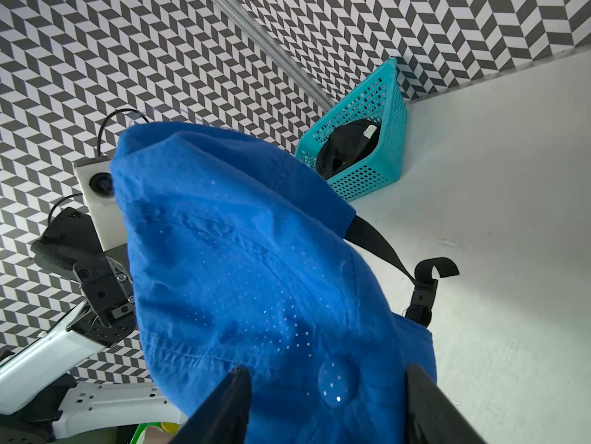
- Which is closer: the point at column 352, row 29, the point at column 484, row 48?
- The point at column 484, row 48.
- Is the point at column 518, row 49 more distant from the camera than 20 cm?
- Yes.
- Compute the depth of the point at column 446, row 70 in camera coordinates.
- 48.6 cm.
- is the point at column 222, row 273 nearer to camera compared to the point at column 503, row 64
- Yes.
- Compute the depth of the point at column 204, row 161 in camera coordinates.
- 10.0 cm.
- The point at column 204, row 161 is how far from the point at column 222, row 273?
- 4.4 cm.
